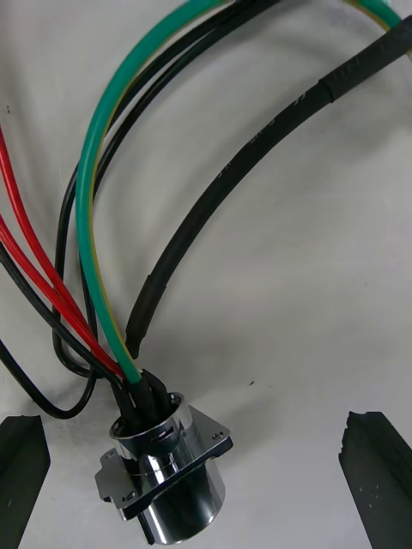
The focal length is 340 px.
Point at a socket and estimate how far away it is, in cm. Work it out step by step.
Pixel: (176, 497)
Edge pixels: (118, 420), (217, 513)
Apparent size = sqrt((217 - 118)^2 + (513 - 420)^2) = 136 px
Real size ≈ 3.5 cm
Depth = focal length * real size / apparent size = 340 * 3.5 / 136 = 8.8 cm
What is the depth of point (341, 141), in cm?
8.7
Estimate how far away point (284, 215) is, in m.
0.091
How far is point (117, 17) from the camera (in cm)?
7.0
